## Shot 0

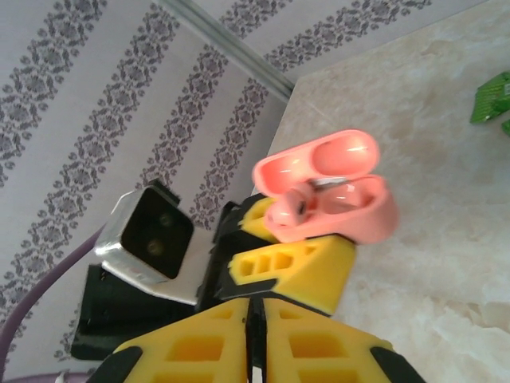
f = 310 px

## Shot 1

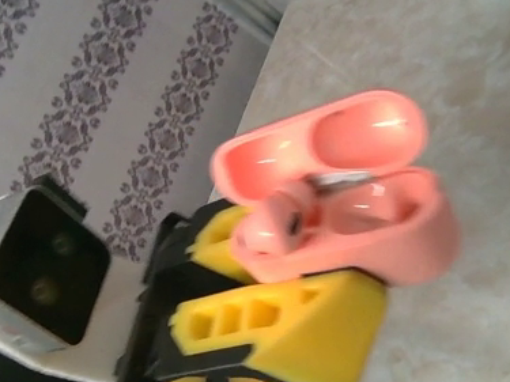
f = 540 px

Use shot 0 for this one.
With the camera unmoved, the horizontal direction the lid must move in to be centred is left.
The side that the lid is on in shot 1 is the right.
